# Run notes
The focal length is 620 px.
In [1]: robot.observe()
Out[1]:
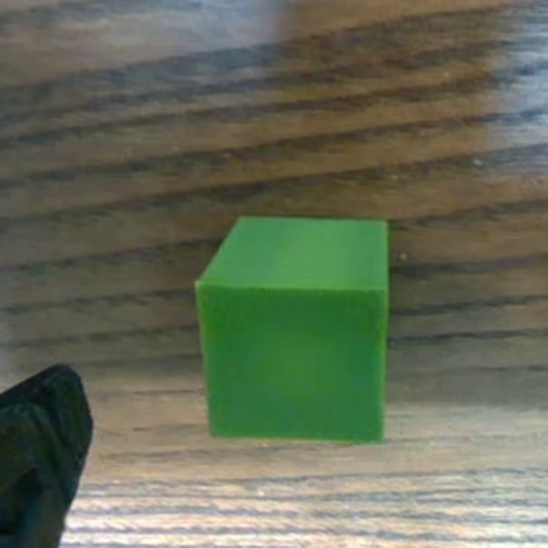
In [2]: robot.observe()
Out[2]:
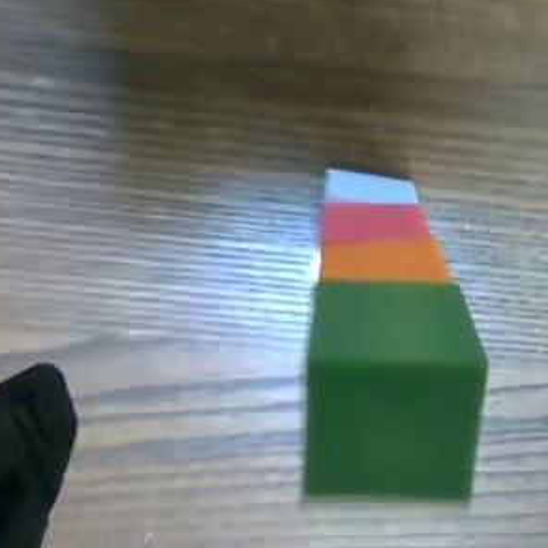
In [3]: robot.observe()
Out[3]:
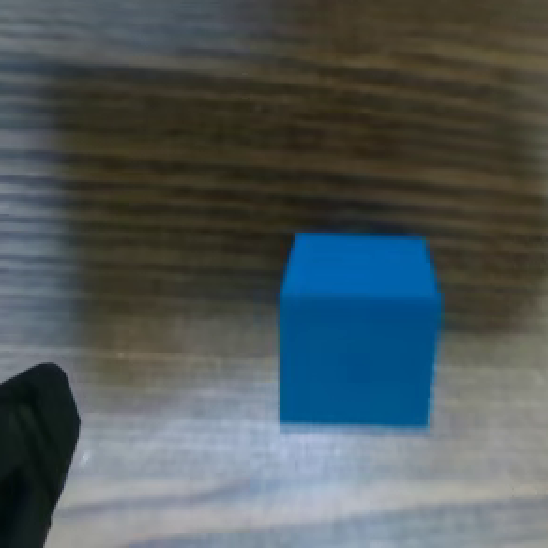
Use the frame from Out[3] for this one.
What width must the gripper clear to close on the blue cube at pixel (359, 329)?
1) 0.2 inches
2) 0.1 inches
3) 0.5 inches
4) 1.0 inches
4)
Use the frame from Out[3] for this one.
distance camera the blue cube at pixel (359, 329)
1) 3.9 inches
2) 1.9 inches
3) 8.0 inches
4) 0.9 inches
1)
